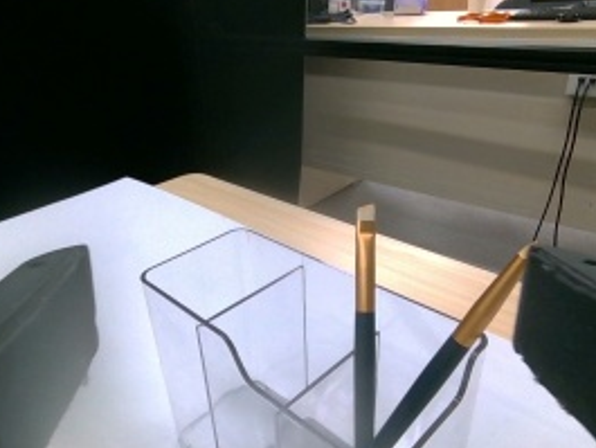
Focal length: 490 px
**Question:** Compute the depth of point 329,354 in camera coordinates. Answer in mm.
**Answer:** 229 mm.

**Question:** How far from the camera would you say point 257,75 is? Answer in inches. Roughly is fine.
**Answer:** 53 in.

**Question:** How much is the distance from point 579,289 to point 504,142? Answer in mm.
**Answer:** 1395 mm.

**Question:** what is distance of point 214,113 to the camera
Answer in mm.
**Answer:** 1515 mm.

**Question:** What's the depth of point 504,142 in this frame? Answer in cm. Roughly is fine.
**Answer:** 136 cm.

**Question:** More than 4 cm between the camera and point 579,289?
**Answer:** Yep.

